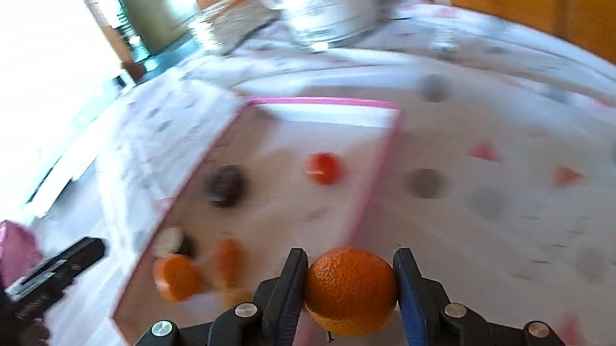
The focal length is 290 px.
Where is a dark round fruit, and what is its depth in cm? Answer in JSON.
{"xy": [224, 187], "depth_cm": 25.2}
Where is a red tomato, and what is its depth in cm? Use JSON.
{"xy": [323, 168], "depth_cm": 23.9}
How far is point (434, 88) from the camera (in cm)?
28.6
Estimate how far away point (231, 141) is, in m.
0.313
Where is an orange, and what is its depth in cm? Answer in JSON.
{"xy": [351, 286], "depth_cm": 9.7}
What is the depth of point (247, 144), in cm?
31.6
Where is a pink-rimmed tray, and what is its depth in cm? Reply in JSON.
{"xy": [284, 212], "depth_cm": 24.5}
